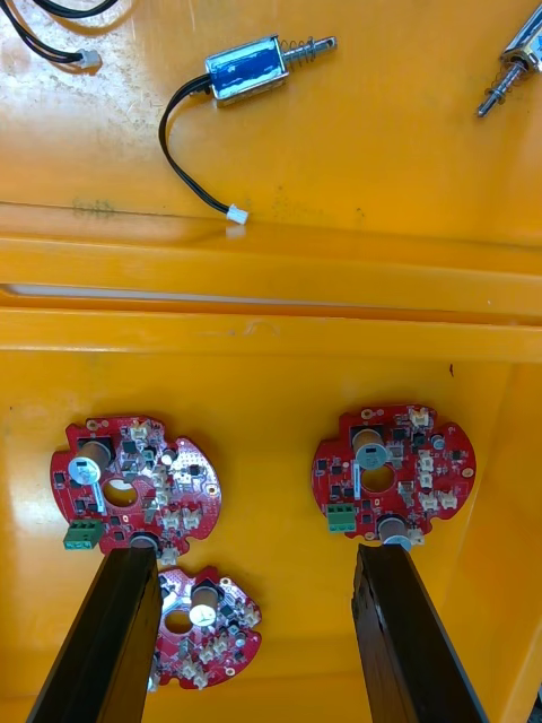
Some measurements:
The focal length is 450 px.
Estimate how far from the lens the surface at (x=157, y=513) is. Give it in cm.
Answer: 23.8 centimeters.
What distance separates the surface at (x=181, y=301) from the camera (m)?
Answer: 0.149 meters.
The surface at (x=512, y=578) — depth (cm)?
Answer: 24.4 centimeters.
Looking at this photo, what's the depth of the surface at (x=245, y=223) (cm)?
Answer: 20.1 centimeters.
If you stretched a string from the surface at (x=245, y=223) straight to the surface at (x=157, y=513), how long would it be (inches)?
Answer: 6.2 inches.
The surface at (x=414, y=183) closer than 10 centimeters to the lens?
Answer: No.
